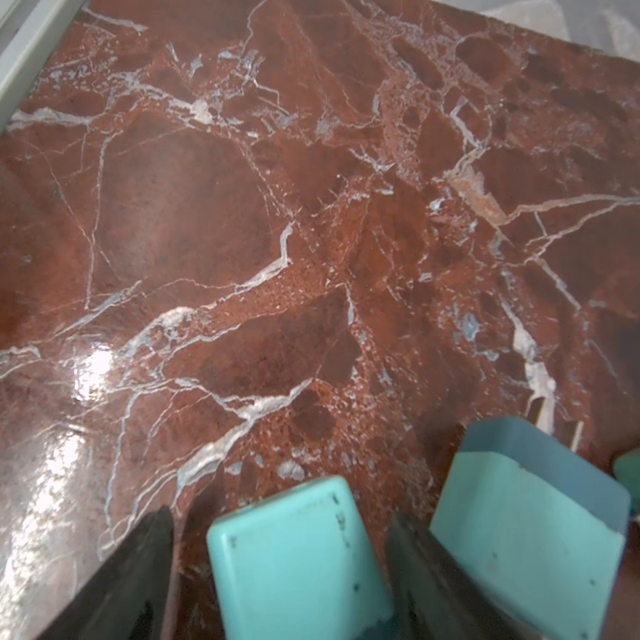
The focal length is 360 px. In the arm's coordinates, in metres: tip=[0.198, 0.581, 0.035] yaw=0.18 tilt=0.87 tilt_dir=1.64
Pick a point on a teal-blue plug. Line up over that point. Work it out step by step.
Teal-blue plug: at (298, 570)
Spot straight below the gripper: (278, 527)
Offset right in the picture ≈ 0.005 m
Offset up in the picture ≈ -0.008 m
Picture right, in the arm's axes = (cos(yaw), sin(yaw)) = (cos(0.18), sin(0.18)) = (0.984, 0.179)
Picture up, in the arm's axes = (-sin(yaw), cos(yaw)) = (-0.179, 0.984)
Move = offset right × picture right + offset up × picture up = 0.005 × (0.984, 0.179) + (-0.008) × (-0.179, 0.984) = (0.006, -0.007) m
Target = tip + move = (0.198, 0.581) + (0.006, -0.007) = (0.204, 0.574) m
Distance to move = √(0.006² + (-0.007)²) = 0.009 m
Lined up before the move (within 0.02 m)? 0.009 < 0.02, so yes
